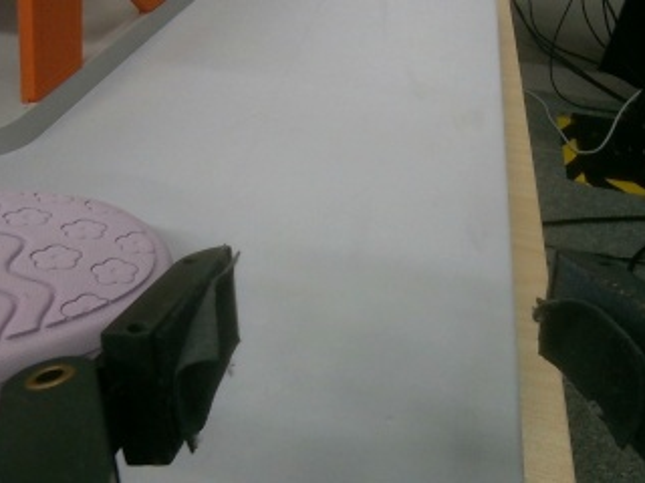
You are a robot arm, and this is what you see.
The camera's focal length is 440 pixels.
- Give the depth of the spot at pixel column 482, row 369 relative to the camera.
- 5.3 in.
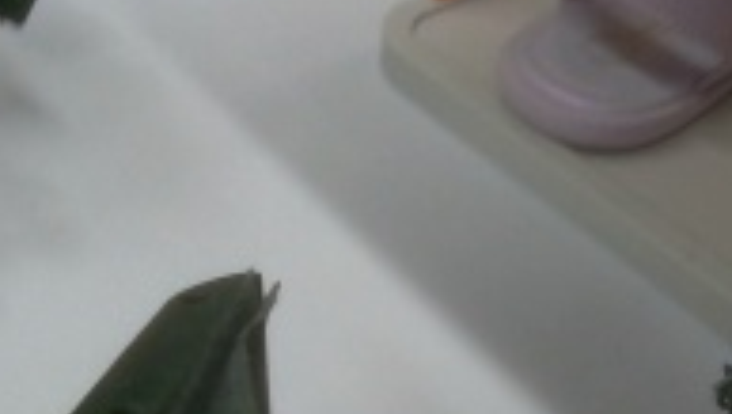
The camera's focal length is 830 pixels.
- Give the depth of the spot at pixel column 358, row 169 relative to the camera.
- 9.3 in.
